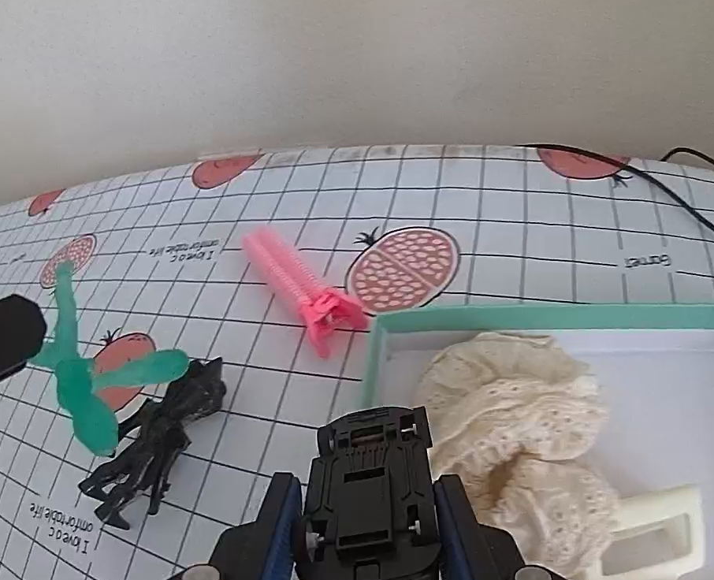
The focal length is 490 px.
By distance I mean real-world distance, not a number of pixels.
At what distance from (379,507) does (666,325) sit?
0.567 feet

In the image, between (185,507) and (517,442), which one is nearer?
(517,442)

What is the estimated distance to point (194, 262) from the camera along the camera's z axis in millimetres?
340

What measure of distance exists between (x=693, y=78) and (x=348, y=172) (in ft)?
0.956

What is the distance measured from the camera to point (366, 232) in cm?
31.2

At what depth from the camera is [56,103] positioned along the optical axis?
1.660 ft

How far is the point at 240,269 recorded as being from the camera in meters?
0.321

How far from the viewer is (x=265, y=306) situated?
0.293 metres

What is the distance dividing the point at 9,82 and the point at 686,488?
0.774m

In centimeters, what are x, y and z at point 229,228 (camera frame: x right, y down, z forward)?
(-9.5, -4.8, 35.4)

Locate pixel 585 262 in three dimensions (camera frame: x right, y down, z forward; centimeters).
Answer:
(12.9, -1.9, 25.4)

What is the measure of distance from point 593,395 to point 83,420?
0.176m

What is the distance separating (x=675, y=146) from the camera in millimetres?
340

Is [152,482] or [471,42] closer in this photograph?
[152,482]

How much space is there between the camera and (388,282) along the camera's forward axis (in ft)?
0.917

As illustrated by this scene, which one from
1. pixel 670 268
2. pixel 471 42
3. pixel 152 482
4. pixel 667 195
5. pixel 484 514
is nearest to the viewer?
pixel 484 514

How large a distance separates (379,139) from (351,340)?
0.259m

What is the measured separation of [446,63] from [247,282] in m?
0.242

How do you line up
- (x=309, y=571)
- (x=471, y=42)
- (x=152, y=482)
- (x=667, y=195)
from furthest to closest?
(x=471, y=42) > (x=667, y=195) > (x=152, y=482) > (x=309, y=571)

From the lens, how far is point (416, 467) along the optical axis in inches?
4.48

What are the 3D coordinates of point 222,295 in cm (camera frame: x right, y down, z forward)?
(-8.8, 0.3, 30.9)

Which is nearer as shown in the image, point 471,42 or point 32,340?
point 32,340

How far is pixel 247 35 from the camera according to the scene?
0.394 m
